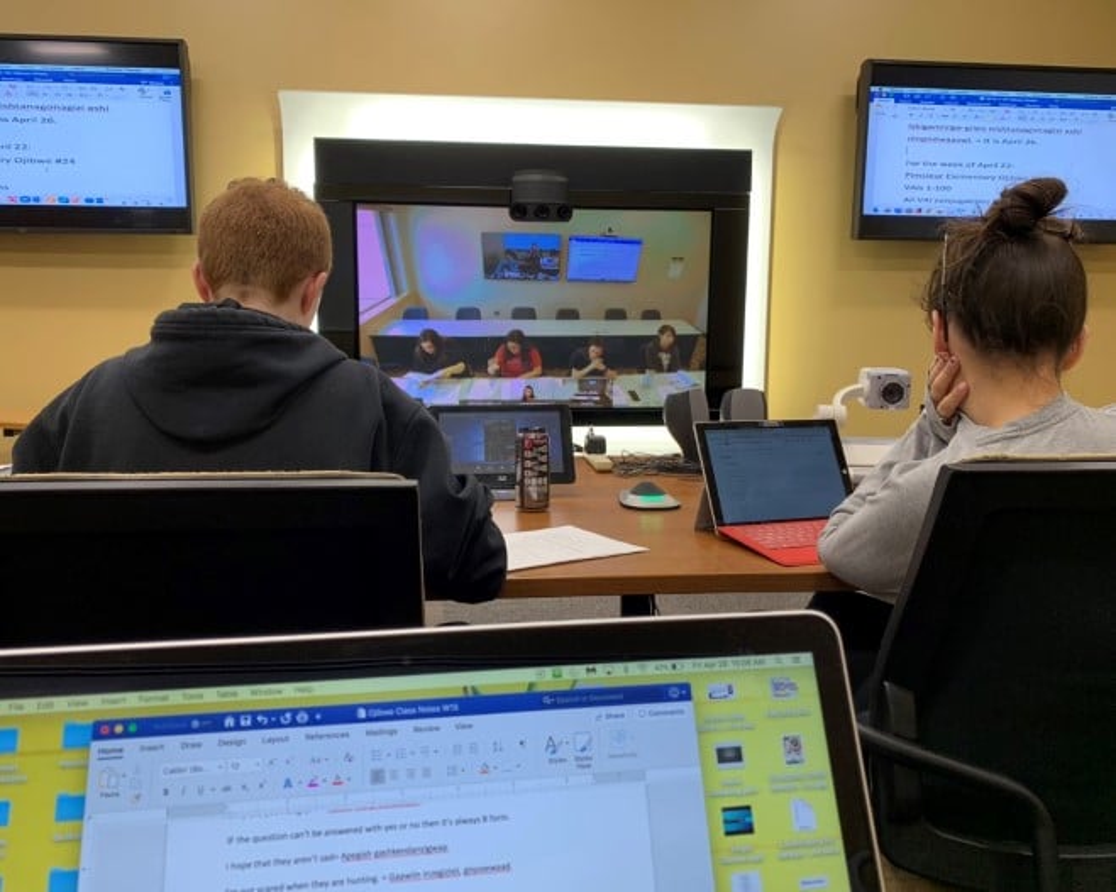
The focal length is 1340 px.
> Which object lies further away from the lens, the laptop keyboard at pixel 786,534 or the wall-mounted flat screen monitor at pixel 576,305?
The wall-mounted flat screen monitor is further.
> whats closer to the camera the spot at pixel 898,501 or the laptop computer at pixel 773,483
I'd say the spot at pixel 898,501.
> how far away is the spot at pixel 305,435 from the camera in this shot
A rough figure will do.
Depth: 213cm.
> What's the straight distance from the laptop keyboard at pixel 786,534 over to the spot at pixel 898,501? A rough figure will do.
Just about 42cm.
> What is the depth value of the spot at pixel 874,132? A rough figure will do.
413cm from the camera.
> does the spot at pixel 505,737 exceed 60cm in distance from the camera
yes
